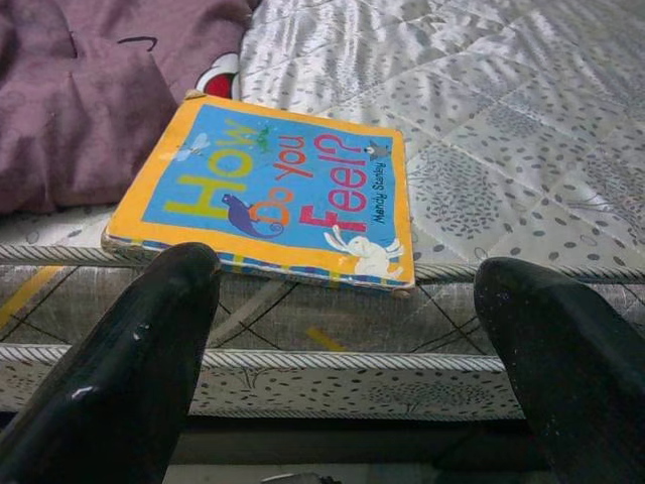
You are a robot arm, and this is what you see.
> What's the range from the camera to the spot at <47, 291>?
[A] 26.0cm
[B] 14.1cm
[C] 47.8cm
[D] 7.7cm
[A]
> How far away does the spot at <377, 167> sit from the point where this was shot?
[A] 15.6cm
[B] 32.3cm
[C] 66.8cm
[B]
> In this picture, how far from the camera is the spot at <18, 92>?
[A] 14.0cm
[B] 7.6cm
[C] 25.7cm
[C]
> Quick one: how much further out is the spot at <19, 388> than the spot at <615, 346>?
[A] 12.4cm
[B] 25.4cm
[B]
> Give me the depth of the spot at <294, 375>.
[A] 54.6cm
[B] 31.5cm
[B]
> For this image, determine the depth of the spot at <621, 279>.
[A] 15.7cm
[B] 8.9cm
[C] 49.2cm
[D] 27.8cm
[D]
